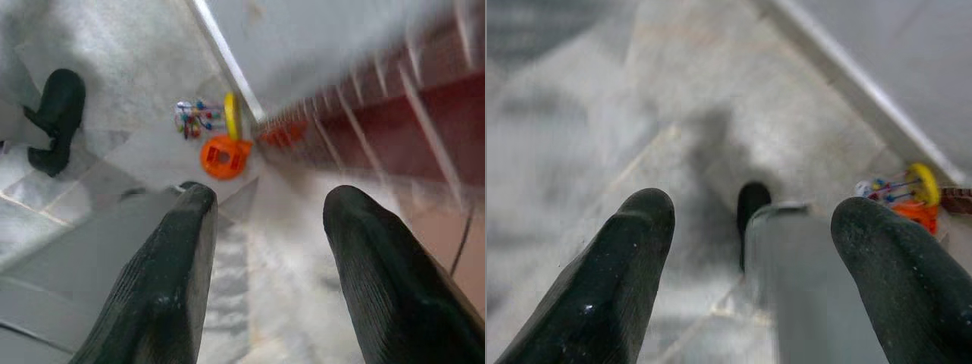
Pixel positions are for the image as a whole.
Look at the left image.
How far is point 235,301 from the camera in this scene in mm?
705

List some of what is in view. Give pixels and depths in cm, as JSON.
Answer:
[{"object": "orange toy", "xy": [223, 157], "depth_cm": 62.0}]

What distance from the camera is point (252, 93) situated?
0.532 m

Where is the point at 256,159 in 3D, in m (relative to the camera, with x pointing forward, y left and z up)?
(0.643, -0.031, 0.038)

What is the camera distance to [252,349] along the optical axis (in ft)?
2.378

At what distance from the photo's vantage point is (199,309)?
2.90 inches

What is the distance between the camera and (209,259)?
9.2 centimetres

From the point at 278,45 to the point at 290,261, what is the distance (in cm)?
51.0

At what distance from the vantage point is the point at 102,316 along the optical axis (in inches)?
2.22

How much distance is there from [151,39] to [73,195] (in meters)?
0.353

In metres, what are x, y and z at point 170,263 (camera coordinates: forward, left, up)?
(0.063, 0.015, -0.017)

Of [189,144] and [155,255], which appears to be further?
[189,144]

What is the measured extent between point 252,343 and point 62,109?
2.116 ft

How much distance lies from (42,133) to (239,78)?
376mm

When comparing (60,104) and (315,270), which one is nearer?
(60,104)

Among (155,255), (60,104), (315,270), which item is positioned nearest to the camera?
(155,255)

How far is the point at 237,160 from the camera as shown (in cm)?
61.6

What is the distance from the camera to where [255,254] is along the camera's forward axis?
68.8 centimetres
